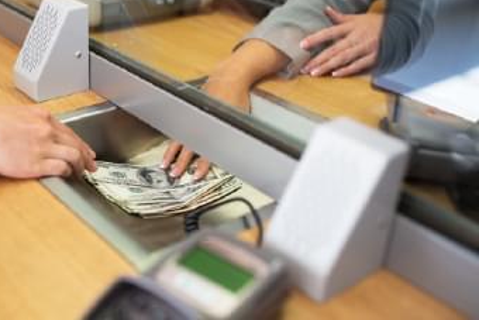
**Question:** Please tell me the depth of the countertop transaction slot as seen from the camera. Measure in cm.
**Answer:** 105.4 cm

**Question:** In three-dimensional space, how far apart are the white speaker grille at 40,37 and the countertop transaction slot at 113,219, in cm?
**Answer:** 31.2 cm

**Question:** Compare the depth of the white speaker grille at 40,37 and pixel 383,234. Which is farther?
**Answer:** the white speaker grille at 40,37

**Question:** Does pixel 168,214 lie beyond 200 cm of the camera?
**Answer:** no

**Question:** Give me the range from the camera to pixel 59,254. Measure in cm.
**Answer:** 96.4 cm

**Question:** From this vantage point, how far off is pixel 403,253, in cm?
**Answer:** 92.8 cm

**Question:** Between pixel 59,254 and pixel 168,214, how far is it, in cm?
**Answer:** 23.1 cm

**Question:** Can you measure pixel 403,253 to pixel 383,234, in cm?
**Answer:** 2.8 cm

